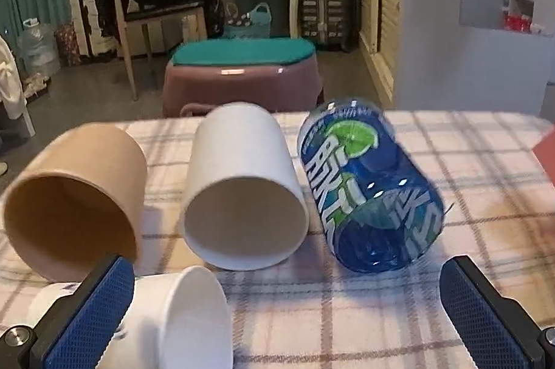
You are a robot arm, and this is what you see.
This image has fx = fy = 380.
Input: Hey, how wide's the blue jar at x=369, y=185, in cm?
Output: 6
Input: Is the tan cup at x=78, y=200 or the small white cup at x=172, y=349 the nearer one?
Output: small white cup
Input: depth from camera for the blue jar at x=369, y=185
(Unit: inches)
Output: 7
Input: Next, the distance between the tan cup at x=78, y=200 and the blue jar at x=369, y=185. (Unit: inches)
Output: 8
